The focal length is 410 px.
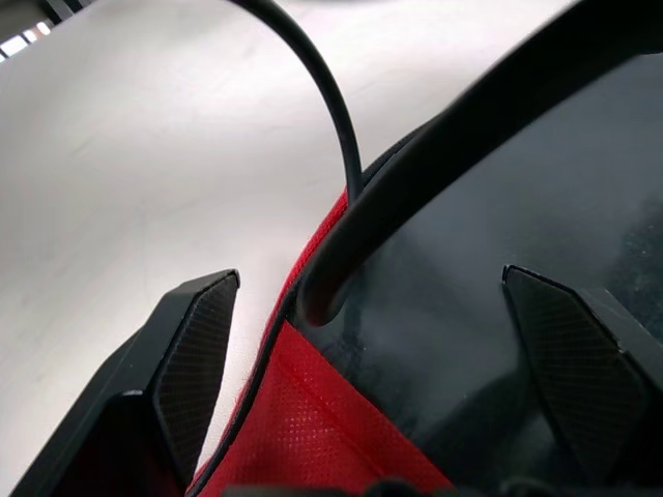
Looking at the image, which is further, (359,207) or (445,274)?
(445,274)

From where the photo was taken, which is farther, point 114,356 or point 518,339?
point 518,339

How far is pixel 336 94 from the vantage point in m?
0.09

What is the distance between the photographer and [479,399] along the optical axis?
0.310 feet

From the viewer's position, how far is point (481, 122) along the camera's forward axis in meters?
0.05

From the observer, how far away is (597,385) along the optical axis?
69mm

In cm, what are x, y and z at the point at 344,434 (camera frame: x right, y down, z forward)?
(0.4, 4.0, 8.8)

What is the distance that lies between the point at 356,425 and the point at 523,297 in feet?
0.15

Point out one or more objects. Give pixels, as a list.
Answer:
- black cable (330, 92)

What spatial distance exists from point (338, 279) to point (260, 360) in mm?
39

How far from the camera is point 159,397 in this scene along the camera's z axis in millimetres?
59

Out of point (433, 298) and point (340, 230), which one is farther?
point (433, 298)

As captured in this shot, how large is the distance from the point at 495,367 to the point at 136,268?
0.445ft

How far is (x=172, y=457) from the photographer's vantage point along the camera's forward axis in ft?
0.21

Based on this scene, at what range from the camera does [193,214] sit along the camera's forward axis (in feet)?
0.57

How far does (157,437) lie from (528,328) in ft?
0.25

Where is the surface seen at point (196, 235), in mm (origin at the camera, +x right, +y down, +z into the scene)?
(-52, -5, 165)

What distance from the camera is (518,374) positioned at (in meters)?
0.10
